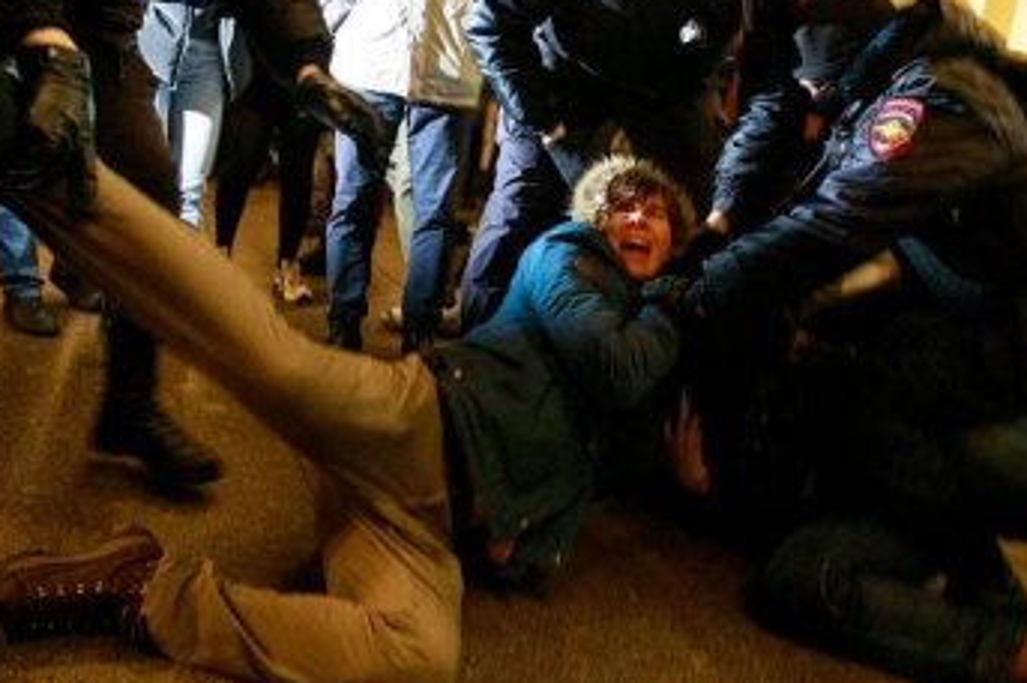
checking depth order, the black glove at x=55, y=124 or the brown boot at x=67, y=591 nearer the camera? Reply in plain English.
When the black glove at x=55, y=124 and the brown boot at x=67, y=591 are compared by distance to the camera, the closer is the black glove.
